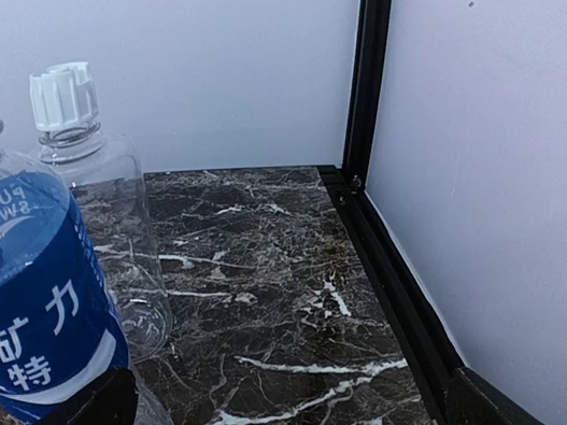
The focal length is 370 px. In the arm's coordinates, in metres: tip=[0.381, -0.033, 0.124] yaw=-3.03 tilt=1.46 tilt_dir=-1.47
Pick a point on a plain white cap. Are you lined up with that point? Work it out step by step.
Plain white cap: pixel (61, 93)
Spot straight below the gripper: below the image
Offset right in the image ~ -0.104 m
Offset up in the image ~ 0.090 m
Image right, in the arm's axes = (cos(yaw), sin(yaw)) = (cos(-3.03), sin(-3.03)) = (-0.994, -0.111)
Image up, in the arm's axes = (-sin(yaw), cos(yaw)) = (0.111, -0.994)
Move = offset right * image right + offset up * image up = -0.104 * (-0.994, -0.111) + 0.090 * (0.111, -0.994) = (0.113, -0.078) m
Goal = tip + move = (0.381, -0.033) + (0.113, -0.078) = (0.494, -0.111) m
Length of the move = sqrt(0.113**2 + (-0.078)**2) = 0.137 m
Lined up (within 0.02 m)? 0.137 >= 0.02, so no
